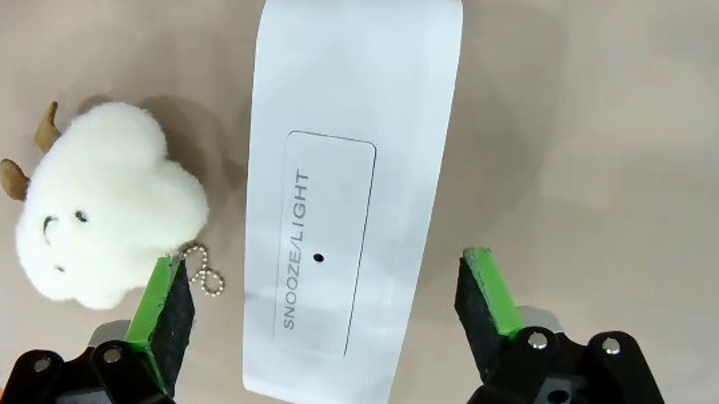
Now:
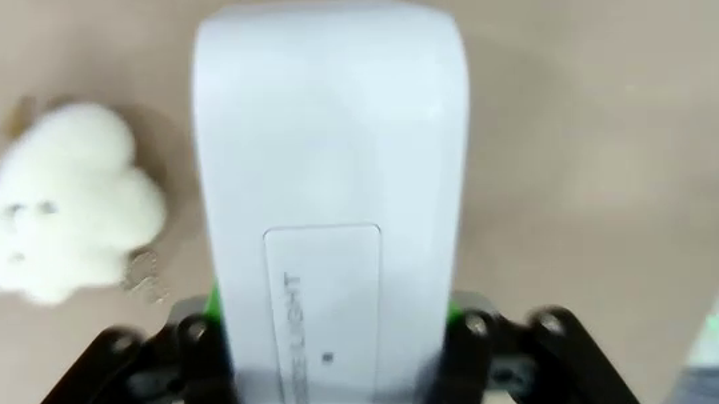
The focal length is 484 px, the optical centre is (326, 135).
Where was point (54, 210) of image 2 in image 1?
[86, 217]
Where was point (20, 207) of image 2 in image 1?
[52, 218]
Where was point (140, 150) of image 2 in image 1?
[172, 143]
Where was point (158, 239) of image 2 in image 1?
[203, 233]
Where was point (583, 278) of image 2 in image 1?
[663, 238]
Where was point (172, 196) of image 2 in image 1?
[213, 189]
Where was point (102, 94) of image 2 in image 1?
[129, 89]
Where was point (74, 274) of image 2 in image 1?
[118, 279]
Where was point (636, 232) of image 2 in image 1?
[717, 183]
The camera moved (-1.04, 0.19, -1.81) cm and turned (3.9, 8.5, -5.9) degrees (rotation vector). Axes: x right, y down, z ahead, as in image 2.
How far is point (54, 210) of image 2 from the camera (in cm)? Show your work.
In image 1: (86, 217)
Lens distortion: too large to triangulate
Depth by eye ≈ 16.4 cm
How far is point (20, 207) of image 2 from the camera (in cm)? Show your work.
In image 1: (52, 218)
Lens distortion: too large to triangulate
Depth by eye ≈ 16.2 cm
